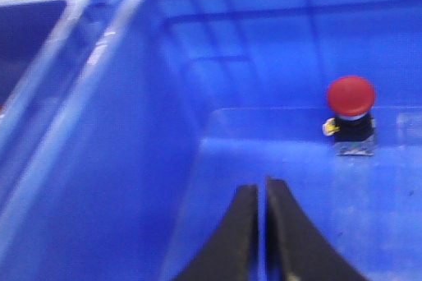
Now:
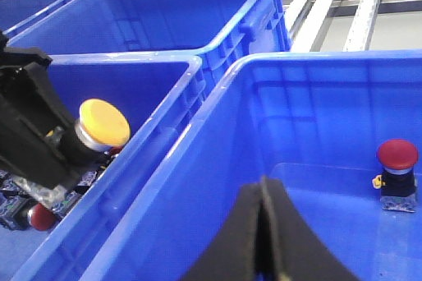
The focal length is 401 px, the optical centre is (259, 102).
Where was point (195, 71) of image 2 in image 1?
[79, 12]
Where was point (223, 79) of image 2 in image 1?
[116, 22]
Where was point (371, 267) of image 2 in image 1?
[328, 227]
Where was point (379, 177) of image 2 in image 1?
[332, 120]
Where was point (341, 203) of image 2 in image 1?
[290, 152]
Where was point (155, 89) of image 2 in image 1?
[41, 38]
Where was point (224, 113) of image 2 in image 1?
[123, 72]
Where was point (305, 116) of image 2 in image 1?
[236, 55]
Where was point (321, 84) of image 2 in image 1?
[250, 14]
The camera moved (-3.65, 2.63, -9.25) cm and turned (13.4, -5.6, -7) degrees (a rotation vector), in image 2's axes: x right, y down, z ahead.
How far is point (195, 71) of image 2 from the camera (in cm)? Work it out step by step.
In image 1: (79, 12)
Lens distortion: small
Corrected for the turn = (79, 12) rotated by (-13.4, 5.6, 7) degrees = (135, 91)
Disparity in x = 135 − 195 = -60 px
Pixels from centre = 135 − 259 = -124 px
Depth = (focal length × move right − pixels from centre × move ahead) / disparity = (401 × (-3.65) − (-124) × (-9.25)) / (-60) = (-1463.65 − 1147) / (-60) = -2610.65 / (-60) = 43.5 cm
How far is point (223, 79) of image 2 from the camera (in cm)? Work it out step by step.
In image 1: (116, 22)
Lens distortion: small
Corrected for the turn = (116, 22) rotated by (-13.4, 5.6, 7) degrees = (166, 104)
Disparity in x = 166 − 223 = -57 px
Pixels from centre = 166 − 259 = -93 px
Depth = (focal length × move right − pixels from centre × move ahead) / disparity = (401 × (-3.65) − (-93) × (-9.25)) / (-57) = (-1463.65 − 860.25) / (-57) = -2323.9 / (-57) = 40.8 cm
